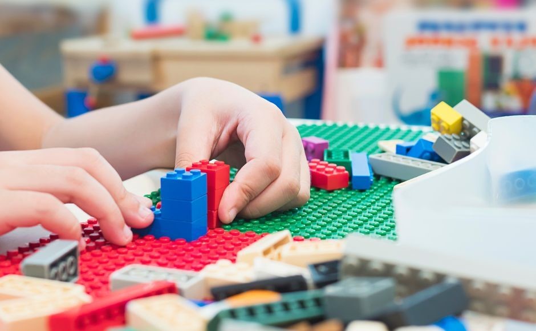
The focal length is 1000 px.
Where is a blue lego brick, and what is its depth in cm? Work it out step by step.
Position in the image: (174, 228)
Edge pixels: (132, 229), (207, 228)
Apparent span = √((207 − 132)² + (229 − 228)²) = 75 px
True span ≈ 2.8 cm
Depth = focal length × true span / apparent span = 1000 × 2.8 / 75 = 37.3 cm
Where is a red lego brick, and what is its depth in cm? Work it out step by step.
Position in the image: (214, 173)
Edge pixels: (193, 163), (228, 180)
Apparent span = √((228 − 193)² + (180 − 163)²) = 39 px
True span ≈ 1.5 cm
Depth = focal length × true span / apparent span = 1000 × 1.5 / 39 = 38.5 cm
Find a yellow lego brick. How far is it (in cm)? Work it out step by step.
Position in the image: (310, 251)
Edge pixels: (276, 255), (343, 248)
Apparent span = √((343 − 276)² + (255 − 248)²) = 67 px
True span ≈ 2.2 cm
Depth = focal length × true span / apparent span = 1000 × 2.2 / 67 = 32.8 cm
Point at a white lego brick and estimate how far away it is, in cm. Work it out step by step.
Position in the image: (160, 273)
Edge pixels: (112, 273), (204, 286)
Apparent span = √((204 − 112)² + (286 − 273)²) = 93 px
True span ≈ 3.0 cm
Depth = focal length × true span / apparent span = 1000 × 3.0 / 93 = 32.3 cm
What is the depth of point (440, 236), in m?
0.305
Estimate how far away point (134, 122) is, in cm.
47.7
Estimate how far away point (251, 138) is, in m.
0.419
